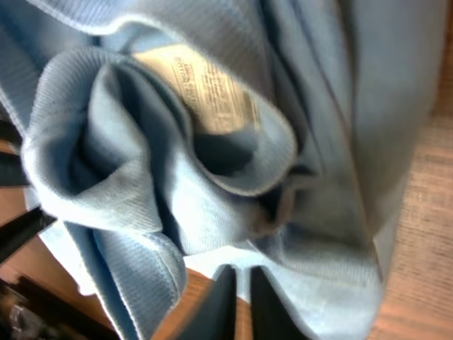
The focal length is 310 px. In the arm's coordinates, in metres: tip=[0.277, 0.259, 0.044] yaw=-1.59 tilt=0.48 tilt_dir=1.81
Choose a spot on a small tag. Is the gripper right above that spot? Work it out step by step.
Small tag: at (220, 104)
Going straight down, the gripper lands at: (266, 239)
Gap right in the image: about -0.015 m
Gap up in the image: about 0.050 m
Image right, in the arm's axes = (cos(yaw), sin(yaw)) = (cos(-1.59), sin(-1.59)) = (-0.019, -1.000)
Image up, in the arm's axes = (-sin(yaw), cos(yaw)) = (1.000, -0.019)
Move = gap right * image right + gap up * image up = -0.015 * (-0.019, -1.000) + 0.050 * (1.000, -0.019) = (0.050, 0.014) m
Target = tip + move = (0.277, 0.259) + (0.050, 0.014) = (0.327, 0.273) m
Length of the move = sqrt(0.050^2 + 0.014^2) = 0.052 m
Lined up (within 0.02 m)? 0.052 >= 0.02, so no
